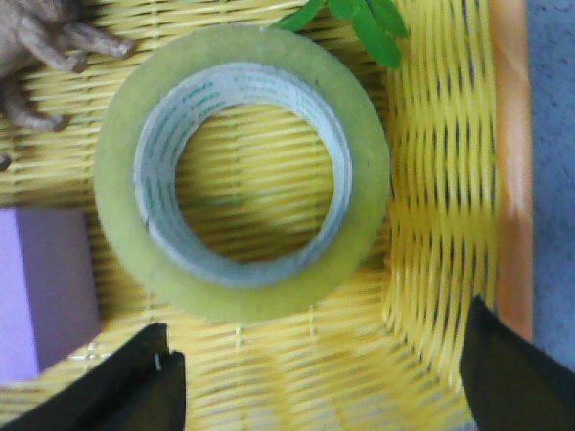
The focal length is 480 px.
Relative to the jaws and in their own frame, the tape located at (216, 68) is 0.039 meters left, 0.061 meters up and 0.094 meters forward.
The remaining forward travel before the fingers are even with the purple sponge block located at (49, 307) is 0.065 meters.
From the hand camera's perspective, the yellow basket located at (353, 376) is offset from the gripper centerline by 0.067 meters down.
